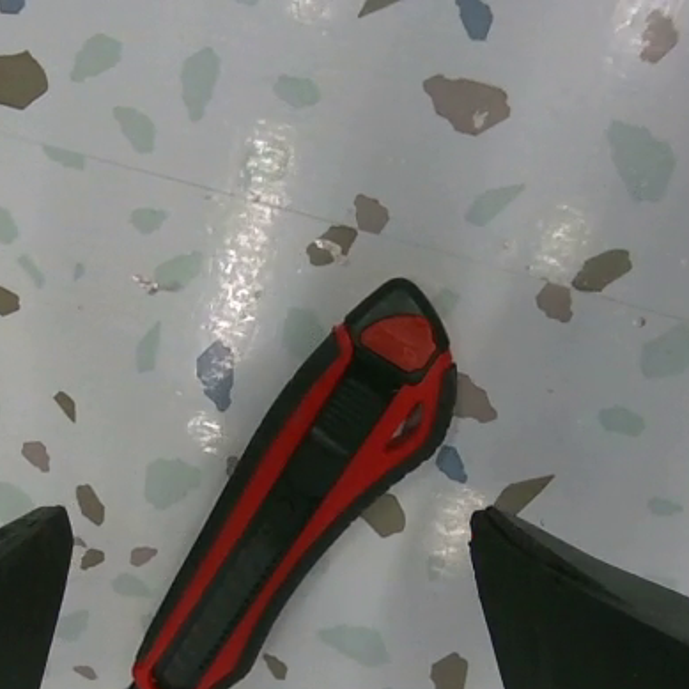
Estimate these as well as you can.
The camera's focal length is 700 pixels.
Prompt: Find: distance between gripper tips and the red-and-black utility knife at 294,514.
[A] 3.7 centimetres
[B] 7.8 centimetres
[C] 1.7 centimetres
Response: A

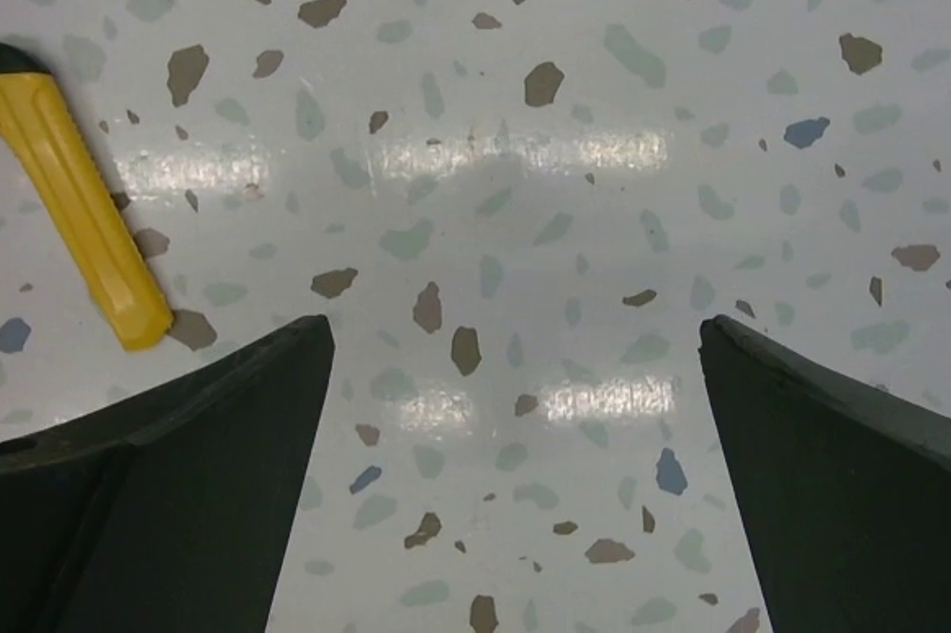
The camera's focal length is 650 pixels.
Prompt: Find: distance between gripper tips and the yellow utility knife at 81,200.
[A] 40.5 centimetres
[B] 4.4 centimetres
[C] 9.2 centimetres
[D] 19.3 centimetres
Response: D

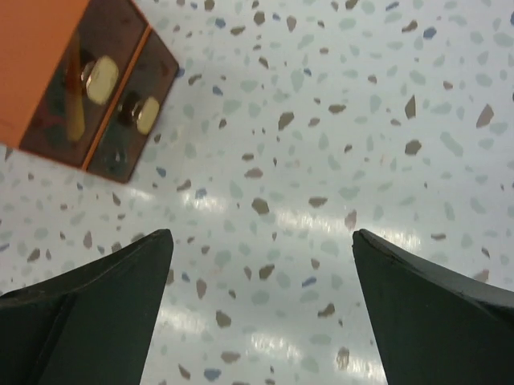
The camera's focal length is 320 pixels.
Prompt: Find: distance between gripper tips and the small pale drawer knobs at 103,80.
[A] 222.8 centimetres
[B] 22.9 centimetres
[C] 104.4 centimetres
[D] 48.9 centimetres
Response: B

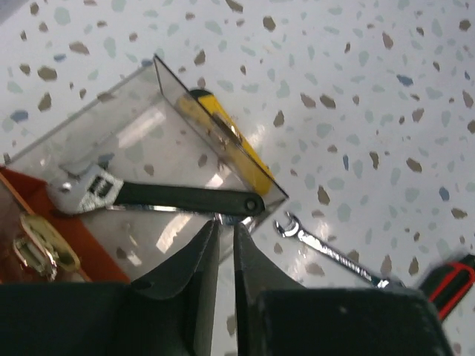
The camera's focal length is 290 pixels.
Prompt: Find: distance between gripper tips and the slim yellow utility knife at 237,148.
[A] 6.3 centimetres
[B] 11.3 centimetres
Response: B

